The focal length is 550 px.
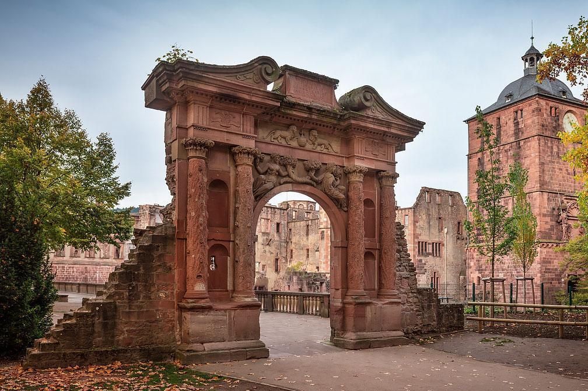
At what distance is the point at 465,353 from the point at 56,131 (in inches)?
656

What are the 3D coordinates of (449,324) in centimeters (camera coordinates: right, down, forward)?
(437, 362, 1552)

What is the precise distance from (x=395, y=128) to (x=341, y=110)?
1.57 metres

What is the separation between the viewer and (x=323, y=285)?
44.6 m

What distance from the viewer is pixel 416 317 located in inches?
569

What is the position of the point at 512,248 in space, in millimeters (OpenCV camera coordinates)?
(10915, 2667, 27562)

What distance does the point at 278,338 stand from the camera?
1388cm

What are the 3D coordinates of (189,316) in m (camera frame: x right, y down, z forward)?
(-2.00, 2.31, 10.52)

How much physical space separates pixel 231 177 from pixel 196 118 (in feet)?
4.71

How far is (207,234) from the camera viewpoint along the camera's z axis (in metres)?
11.1

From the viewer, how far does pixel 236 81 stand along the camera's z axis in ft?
37.9

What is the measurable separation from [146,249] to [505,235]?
34.0 meters

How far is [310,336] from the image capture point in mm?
14203

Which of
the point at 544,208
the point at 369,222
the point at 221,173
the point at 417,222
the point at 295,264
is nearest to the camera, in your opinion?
the point at 221,173

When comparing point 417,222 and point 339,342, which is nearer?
point 339,342

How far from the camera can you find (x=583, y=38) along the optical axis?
12.4 meters

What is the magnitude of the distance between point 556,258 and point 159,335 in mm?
35298

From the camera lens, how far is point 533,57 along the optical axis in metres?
45.1

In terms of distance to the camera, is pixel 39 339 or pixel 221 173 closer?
pixel 39 339

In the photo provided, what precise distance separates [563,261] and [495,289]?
6.46 meters

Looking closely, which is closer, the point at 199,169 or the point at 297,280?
the point at 199,169

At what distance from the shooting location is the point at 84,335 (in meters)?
9.68

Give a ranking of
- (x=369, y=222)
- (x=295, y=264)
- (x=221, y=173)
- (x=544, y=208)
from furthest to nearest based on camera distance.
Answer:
(x=295, y=264) > (x=544, y=208) > (x=369, y=222) > (x=221, y=173)
